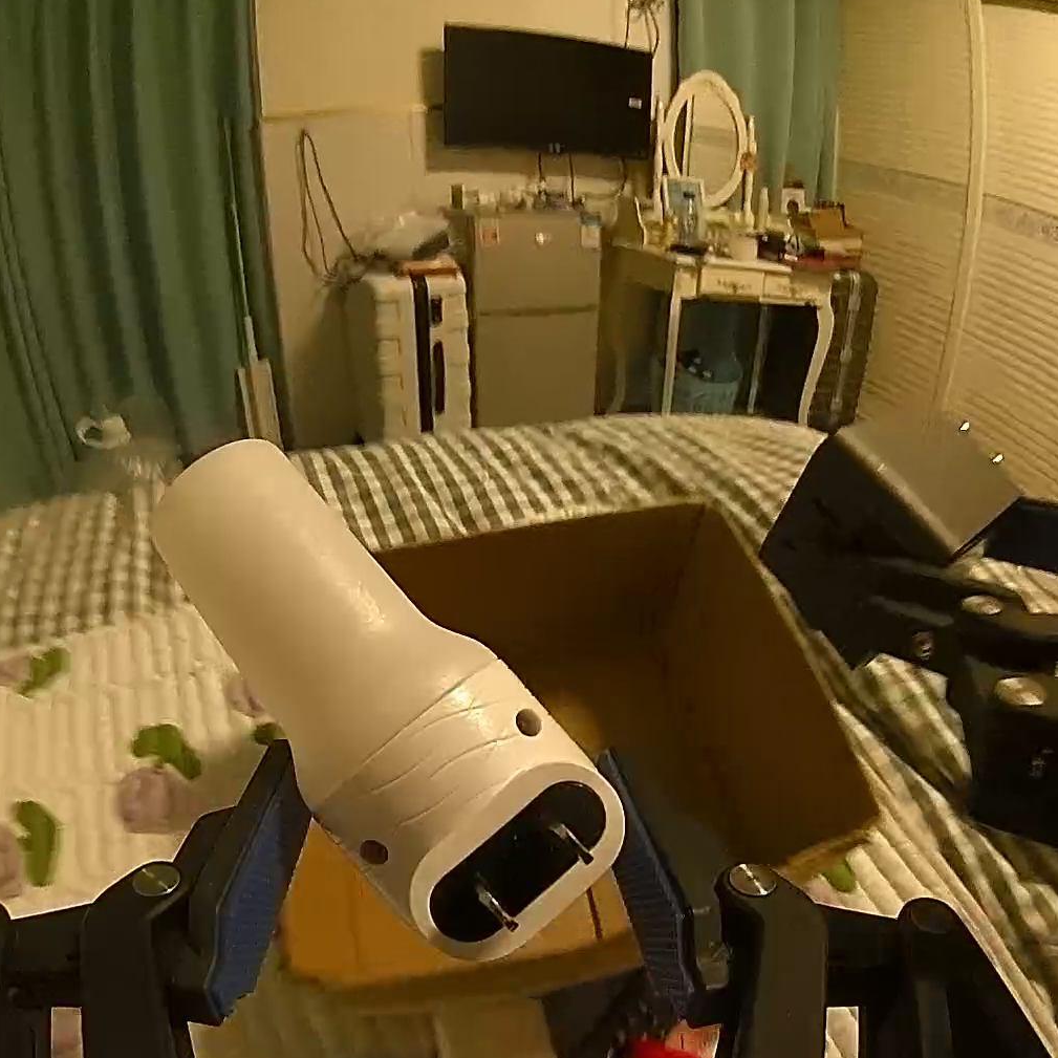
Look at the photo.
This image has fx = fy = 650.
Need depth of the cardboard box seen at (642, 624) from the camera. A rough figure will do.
The depth is 37 centimeters.

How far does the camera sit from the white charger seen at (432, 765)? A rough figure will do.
The white charger seen at (432, 765) sits about 9 centimeters away.

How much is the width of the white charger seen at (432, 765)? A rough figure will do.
Roughly 3 centimeters.

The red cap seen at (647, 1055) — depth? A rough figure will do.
The depth is 20 centimeters.

